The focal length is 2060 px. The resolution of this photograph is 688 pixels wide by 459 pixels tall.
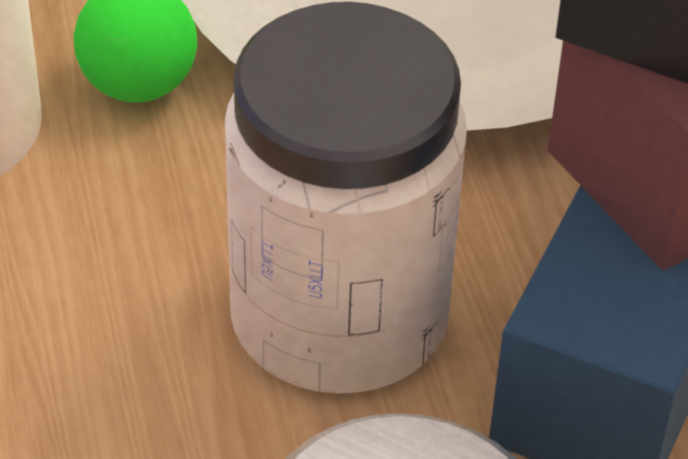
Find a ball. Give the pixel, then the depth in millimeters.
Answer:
(135, 46), 696 millimeters

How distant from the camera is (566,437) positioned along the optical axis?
2.013ft

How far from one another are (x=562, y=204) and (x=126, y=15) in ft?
0.528

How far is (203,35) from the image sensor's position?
2.463ft

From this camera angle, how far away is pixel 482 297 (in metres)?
0.672

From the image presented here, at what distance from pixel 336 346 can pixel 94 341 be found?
3.37 inches

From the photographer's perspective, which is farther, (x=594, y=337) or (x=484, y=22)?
(x=484, y=22)

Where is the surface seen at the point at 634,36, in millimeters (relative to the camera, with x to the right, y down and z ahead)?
(81, -53, 573)

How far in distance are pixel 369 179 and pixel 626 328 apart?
0.088 metres

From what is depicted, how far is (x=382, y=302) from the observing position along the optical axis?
0.607m

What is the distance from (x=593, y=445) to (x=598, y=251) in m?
0.058

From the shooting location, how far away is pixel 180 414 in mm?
638

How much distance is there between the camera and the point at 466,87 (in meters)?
0.723

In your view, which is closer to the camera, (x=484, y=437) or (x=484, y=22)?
(x=484, y=437)

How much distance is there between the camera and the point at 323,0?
2.489 feet

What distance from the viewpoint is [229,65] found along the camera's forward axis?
741mm

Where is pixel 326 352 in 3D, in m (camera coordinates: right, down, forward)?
(-0.005, 0.037, 0.623)

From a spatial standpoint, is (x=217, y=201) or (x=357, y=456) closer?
(x=357, y=456)
